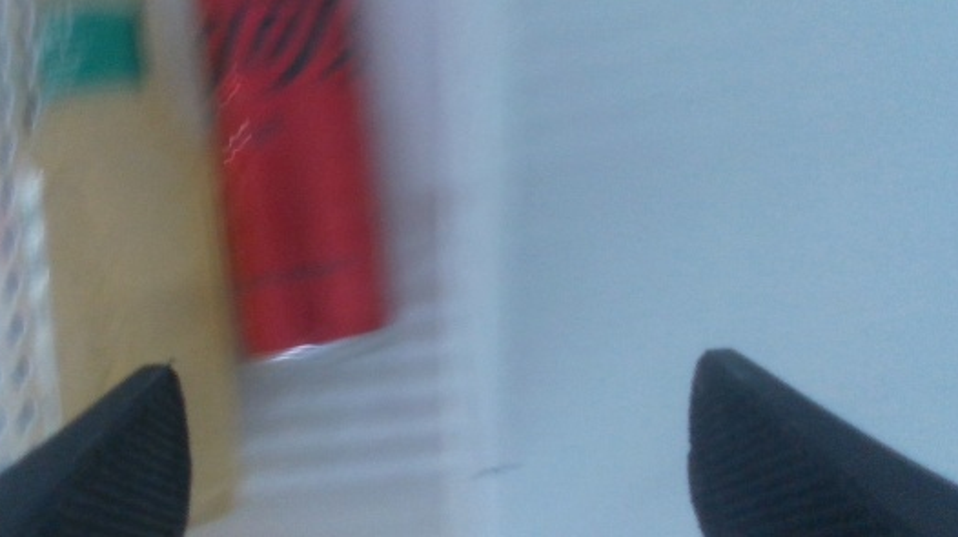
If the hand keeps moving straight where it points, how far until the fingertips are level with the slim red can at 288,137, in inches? About 6.1 in.
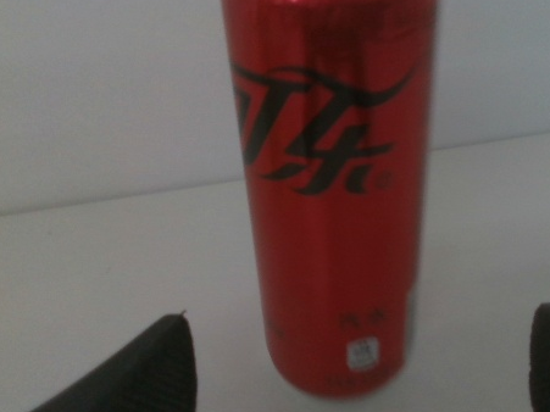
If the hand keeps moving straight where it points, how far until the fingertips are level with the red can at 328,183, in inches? About 1.5 in.
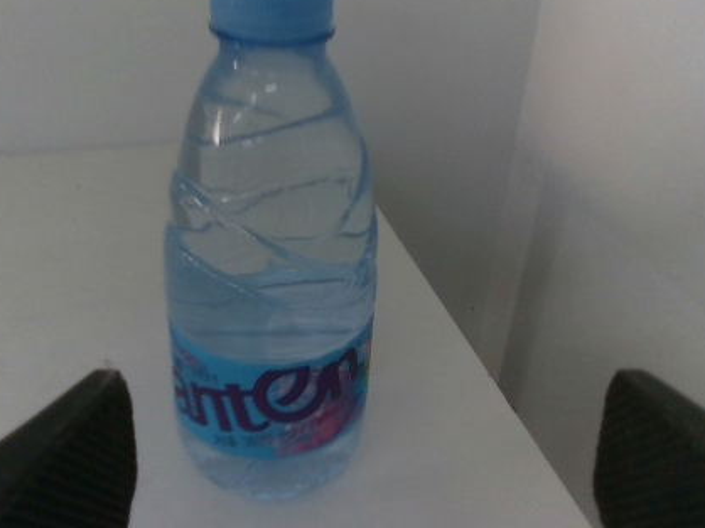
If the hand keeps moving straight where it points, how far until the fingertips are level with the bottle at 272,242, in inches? About 3.8 in.
